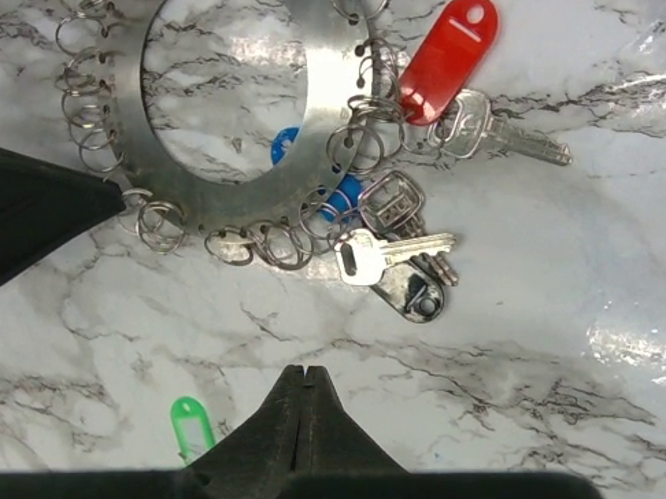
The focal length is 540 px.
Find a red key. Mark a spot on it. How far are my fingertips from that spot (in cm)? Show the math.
Where the fingertips would meet: pixel (306, 377), depth ≈ 14.9 cm
Red key: pixel (457, 43), depth ≈ 19.3 cm
Forward = object depth − fingertip depth = 19.3 − 14.9 = 4.4 cm
Right of the fingertips ≈ 5.2 cm
Down from the fingertips ≈ -11.4 cm
Straight-line distance = √(forward² + right² + down²) = √(4.4² + 5.2² + (-11.4)²) = 13.3 cm
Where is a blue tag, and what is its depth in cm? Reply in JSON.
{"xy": [350, 187], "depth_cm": 22.8}
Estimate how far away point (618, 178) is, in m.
0.190
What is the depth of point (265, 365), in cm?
27.3
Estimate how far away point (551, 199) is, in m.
0.200
